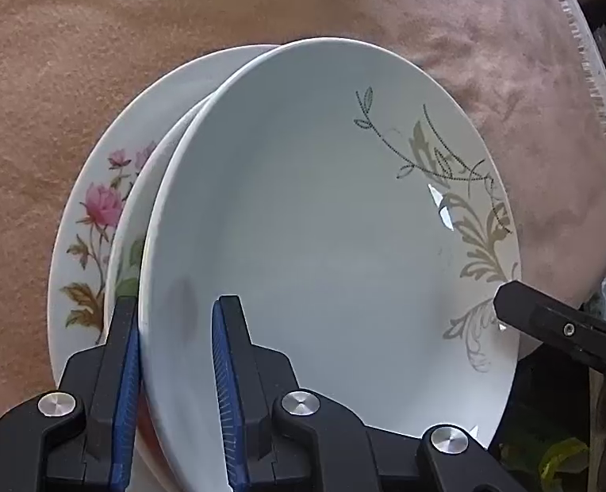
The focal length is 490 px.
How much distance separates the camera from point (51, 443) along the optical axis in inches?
2.66

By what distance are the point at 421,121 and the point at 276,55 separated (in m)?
0.078

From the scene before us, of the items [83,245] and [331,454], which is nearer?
[331,454]

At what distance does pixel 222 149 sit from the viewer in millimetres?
139

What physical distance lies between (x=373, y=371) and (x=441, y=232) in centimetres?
6.7

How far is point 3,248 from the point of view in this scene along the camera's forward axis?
138 millimetres

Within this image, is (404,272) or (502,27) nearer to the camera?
(404,272)

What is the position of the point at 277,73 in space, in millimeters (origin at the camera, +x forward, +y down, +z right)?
(146, -54, -7)

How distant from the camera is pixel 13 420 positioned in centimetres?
6.7

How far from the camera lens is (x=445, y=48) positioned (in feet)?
0.983

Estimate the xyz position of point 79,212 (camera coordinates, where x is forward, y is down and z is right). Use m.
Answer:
(0.129, -0.009, -0.064)

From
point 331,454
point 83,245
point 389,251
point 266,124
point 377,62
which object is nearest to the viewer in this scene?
point 331,454

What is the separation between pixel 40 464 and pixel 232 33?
188 millimetres

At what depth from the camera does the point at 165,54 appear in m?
0.179

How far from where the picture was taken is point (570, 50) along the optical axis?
47.5 cm

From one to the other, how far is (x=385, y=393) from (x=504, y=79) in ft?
0.887

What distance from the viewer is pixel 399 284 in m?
0.196

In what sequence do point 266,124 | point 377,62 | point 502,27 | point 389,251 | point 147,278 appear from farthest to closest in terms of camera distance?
point 502,27 → point 389,251 → point 377,62 → point 266,124 → point 147,278

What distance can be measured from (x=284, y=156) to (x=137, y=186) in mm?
53

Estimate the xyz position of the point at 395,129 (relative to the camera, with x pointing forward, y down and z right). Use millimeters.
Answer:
(191, -45, 38)

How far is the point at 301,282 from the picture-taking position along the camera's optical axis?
166 mm

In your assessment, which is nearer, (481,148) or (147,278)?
(147,278)

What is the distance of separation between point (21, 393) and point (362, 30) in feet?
0.782
